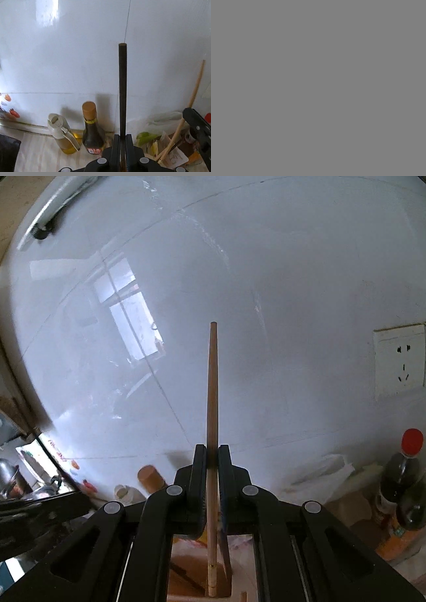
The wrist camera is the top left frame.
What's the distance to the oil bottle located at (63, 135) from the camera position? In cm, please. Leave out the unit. 31.1
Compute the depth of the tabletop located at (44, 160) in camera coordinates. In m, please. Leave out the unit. 0.359
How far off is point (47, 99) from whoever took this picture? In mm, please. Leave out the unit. 332
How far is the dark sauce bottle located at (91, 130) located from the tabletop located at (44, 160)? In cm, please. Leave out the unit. 28.2
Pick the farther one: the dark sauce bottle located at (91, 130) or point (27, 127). point (27, 127)
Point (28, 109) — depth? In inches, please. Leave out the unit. 14.7
